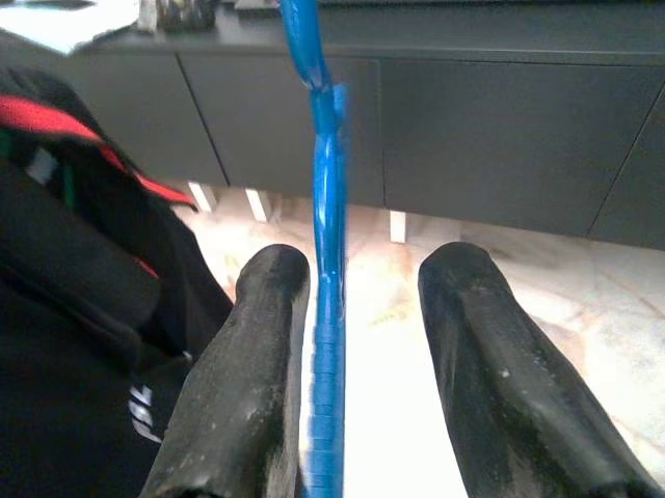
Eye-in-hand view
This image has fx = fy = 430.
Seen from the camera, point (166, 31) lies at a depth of 75.2 centimeters.
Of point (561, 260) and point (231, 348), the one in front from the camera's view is point (231, 348).
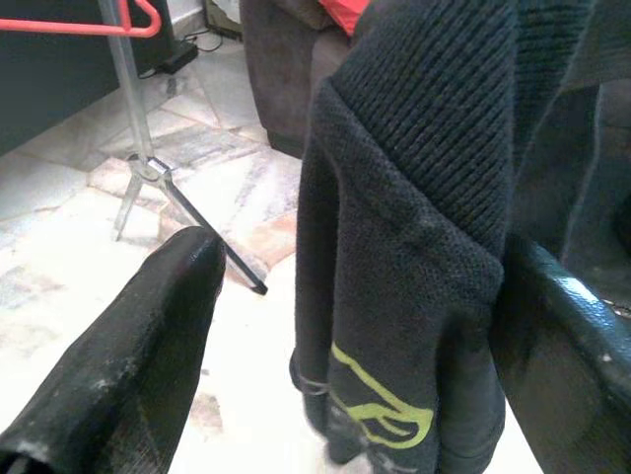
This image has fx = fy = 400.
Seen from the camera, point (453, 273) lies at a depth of 7.0 centimeters.
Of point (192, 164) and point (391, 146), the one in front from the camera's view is point (391, 146).
